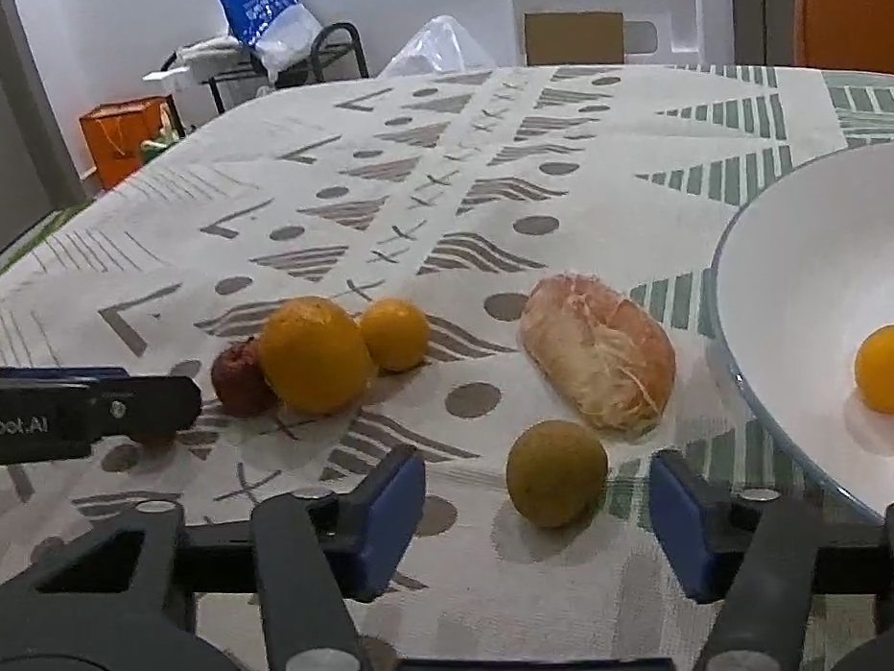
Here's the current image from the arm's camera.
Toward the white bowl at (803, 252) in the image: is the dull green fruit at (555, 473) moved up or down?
Up
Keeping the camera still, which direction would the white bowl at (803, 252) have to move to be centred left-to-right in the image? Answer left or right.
Left
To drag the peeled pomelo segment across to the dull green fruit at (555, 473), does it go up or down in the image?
Down
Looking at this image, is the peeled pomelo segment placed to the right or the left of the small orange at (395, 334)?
Right
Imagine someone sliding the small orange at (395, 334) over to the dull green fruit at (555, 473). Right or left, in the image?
Right
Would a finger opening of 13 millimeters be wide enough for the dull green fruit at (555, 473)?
No
